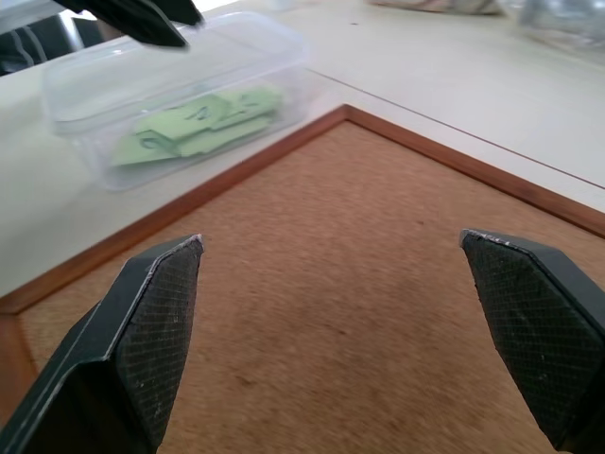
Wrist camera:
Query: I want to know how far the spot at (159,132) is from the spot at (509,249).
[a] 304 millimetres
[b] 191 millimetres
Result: a
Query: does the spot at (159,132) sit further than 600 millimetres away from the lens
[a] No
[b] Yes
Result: a
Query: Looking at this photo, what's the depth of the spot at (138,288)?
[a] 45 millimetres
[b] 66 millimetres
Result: b
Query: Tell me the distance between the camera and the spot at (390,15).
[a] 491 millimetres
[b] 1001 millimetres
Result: a
